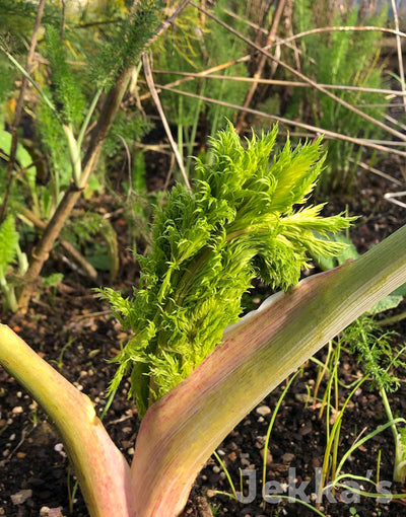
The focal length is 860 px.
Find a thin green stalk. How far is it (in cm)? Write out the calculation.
Pixel: (332, 440)
Edge pixels: (318, 503), (362, 377)
Size in the image = sqrt((362 - 318)^2 + (503 - 377)^2) = 133 px
True size: about 9.3 cm
Distance = focal length * true size / size in the image = 860 * 9.3 / 133 = 60.1 cm
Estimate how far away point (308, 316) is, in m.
0.52
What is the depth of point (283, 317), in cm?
53.2
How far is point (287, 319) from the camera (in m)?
0.53
